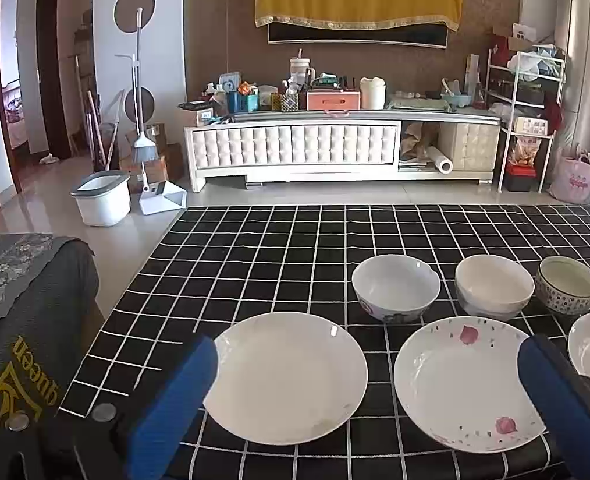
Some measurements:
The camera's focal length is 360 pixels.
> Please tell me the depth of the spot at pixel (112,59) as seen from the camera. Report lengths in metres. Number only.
1.92
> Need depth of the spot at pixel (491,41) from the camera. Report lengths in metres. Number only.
1.69
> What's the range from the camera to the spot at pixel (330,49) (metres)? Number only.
1.85
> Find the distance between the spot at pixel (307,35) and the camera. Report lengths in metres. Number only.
1.78
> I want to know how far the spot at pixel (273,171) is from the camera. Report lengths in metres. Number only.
1.91
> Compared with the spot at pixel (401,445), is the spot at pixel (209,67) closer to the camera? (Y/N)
N
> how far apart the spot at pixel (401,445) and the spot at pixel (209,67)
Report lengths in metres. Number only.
2.20
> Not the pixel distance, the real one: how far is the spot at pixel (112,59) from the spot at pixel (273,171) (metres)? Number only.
1.39
